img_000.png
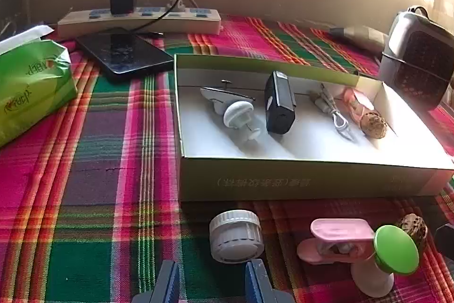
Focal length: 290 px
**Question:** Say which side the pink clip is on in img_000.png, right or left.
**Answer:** Right.

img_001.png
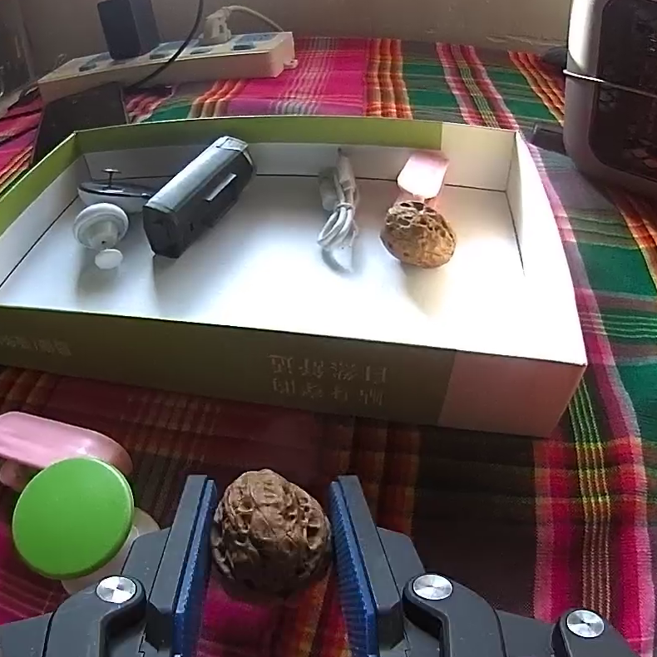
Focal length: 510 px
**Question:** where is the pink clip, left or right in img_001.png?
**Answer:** Left.

